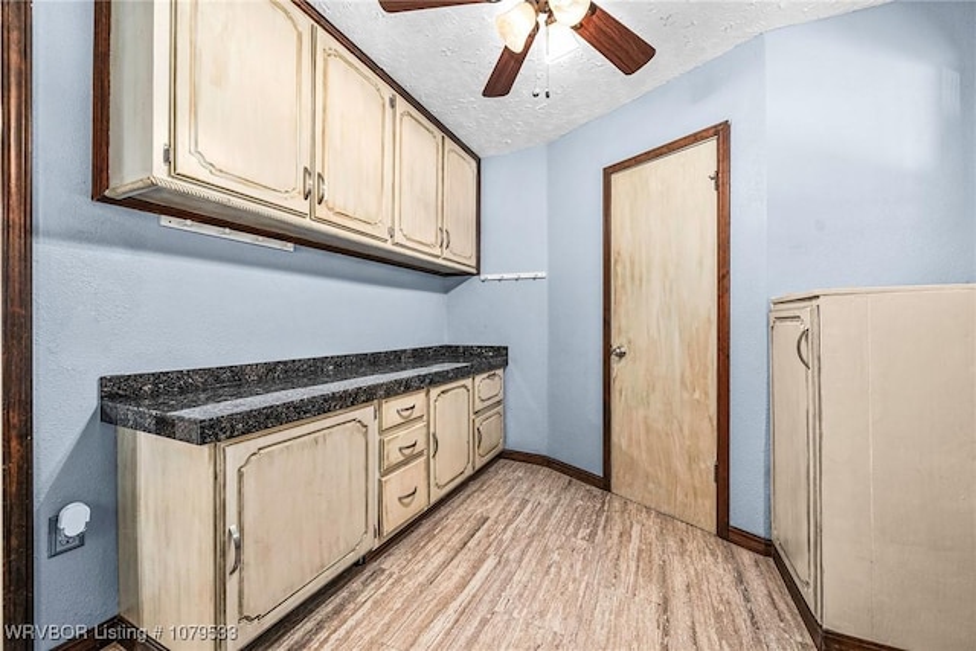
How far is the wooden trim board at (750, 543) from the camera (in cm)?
188.7
